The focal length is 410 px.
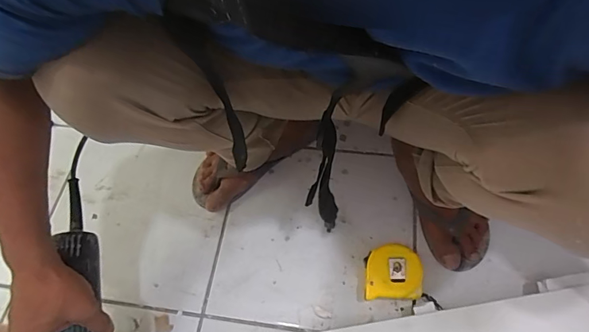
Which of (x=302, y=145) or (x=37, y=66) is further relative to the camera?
(x=302, y=145)

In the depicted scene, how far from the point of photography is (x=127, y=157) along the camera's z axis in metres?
0.728

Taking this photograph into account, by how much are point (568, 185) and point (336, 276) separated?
1.255ft

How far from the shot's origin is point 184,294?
1.987ft

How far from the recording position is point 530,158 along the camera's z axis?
29.1cm

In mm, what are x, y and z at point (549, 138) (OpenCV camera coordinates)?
(173, -19, 279)

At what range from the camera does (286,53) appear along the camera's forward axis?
32.3 cm

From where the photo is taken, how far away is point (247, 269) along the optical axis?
0.621 metres

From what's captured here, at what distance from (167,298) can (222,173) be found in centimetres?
20.4

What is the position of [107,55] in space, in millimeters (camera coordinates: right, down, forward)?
(-140, -82, 307)

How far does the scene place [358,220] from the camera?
0.644m

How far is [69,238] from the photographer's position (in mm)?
493

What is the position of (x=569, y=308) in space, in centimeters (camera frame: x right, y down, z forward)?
(34.7, 18.0, 52.0)

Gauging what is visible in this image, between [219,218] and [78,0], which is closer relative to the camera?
[78,0]

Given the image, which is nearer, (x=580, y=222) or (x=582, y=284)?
(x=580, y=222)

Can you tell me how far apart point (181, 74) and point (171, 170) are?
390mm

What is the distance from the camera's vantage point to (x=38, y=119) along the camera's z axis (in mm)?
420

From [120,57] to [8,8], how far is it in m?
0.073

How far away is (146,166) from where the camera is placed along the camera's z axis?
28.45 inches

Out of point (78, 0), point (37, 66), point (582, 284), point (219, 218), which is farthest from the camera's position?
point (219, 218)

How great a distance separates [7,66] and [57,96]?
0.038 metres

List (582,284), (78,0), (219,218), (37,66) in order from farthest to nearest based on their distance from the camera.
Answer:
1. (219,218)
2. (582,284)
3. (37,66)
4. (78,0)

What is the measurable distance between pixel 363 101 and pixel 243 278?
1.030ft
